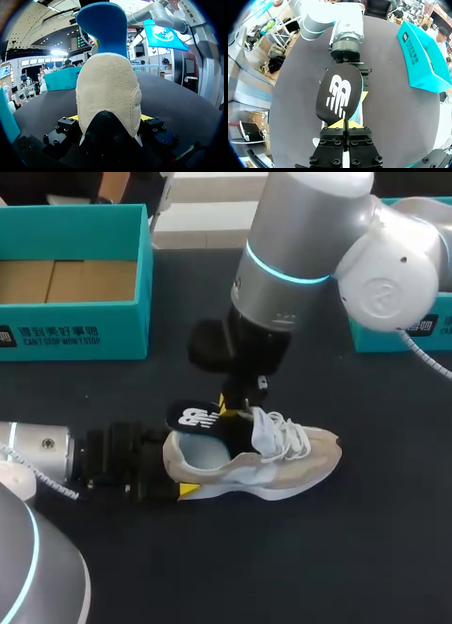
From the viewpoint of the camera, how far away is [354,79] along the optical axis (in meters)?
0.118

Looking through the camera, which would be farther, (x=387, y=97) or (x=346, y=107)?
(x=387, y=97)

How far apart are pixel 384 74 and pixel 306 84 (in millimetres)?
314

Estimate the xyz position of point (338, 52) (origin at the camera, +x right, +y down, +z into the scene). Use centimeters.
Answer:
(-0.5, -6.7, 16.5)

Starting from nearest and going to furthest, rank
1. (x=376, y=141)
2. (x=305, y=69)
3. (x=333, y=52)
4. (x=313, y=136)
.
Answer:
(x=333, y=52) → (x=376, y=141) → (x=313, y=136) → (x=305, y=69)

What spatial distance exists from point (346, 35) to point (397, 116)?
32.5 centimetres

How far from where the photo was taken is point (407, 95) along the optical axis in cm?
24.7

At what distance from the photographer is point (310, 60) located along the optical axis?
13.64 inches

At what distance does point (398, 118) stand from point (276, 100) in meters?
0.536

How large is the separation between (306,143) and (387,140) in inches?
11.94

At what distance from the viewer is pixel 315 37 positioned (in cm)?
28.4

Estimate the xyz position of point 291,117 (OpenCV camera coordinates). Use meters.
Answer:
(-0.201, 0.129, 0.269)

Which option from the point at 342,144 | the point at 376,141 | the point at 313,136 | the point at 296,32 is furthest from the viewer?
the point at 296,32

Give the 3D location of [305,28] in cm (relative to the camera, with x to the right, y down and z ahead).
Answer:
(-13.0, -20.7, 22.9)

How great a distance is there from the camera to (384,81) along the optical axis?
0.278 metres

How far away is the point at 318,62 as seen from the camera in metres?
0.336

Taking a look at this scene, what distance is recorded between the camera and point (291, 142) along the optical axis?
0.758ft

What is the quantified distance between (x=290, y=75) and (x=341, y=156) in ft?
1.264

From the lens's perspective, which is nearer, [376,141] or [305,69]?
[376,141]

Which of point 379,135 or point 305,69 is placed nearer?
point 379,135

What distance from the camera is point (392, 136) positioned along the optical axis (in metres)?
0.205

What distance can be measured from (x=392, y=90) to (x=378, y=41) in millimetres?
266

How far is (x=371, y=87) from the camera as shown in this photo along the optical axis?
276 mm
